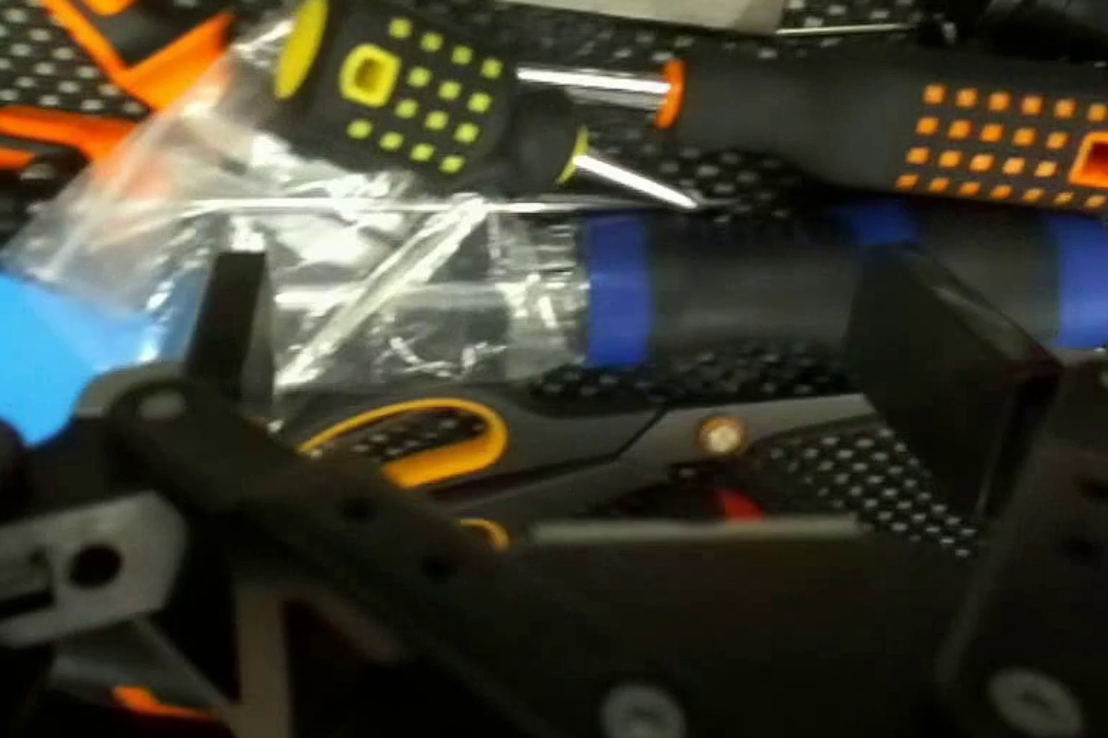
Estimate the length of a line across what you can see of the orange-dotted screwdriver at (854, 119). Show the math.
Real size ≈ 3.4 cm
Edge pixels: (848, 186), (862, 48)
Size in the image = √((862 - 848)² + (186 - 48)²) = 139 px
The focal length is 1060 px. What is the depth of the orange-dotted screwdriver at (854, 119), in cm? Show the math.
Distance = focal length × real size / size in the image = 1060 × 3.4 / 139 = 25.9 cm
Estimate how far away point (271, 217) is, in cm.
26.3
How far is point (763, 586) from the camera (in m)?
0.087
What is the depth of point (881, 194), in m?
0.279
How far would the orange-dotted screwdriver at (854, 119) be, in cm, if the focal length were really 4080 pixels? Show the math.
Distance = focal length × real size / size in the image = 4080 × 3.4 / 139 = 99.8 cm
